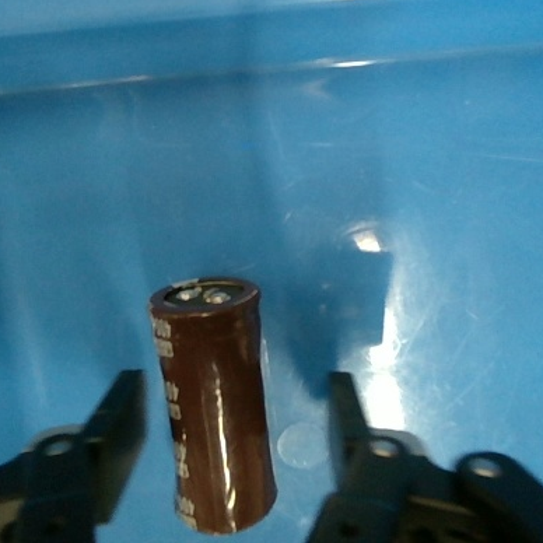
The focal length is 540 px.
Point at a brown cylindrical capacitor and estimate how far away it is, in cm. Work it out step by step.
Location: (216, 424)
Edge pixels: (168, 410), (265, 402)
Size in the image = sqrt((265 - 168)^2 + (410 - 402)^2) = 97 px
Real size ≈ 2.5 cm
Distance from the camera = focal length * real size / size in the image = 540 * 2.5 / 97 = 13.9 cm
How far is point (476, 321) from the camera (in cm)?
16.1
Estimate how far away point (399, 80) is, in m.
0.150
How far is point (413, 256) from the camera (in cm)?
15.8
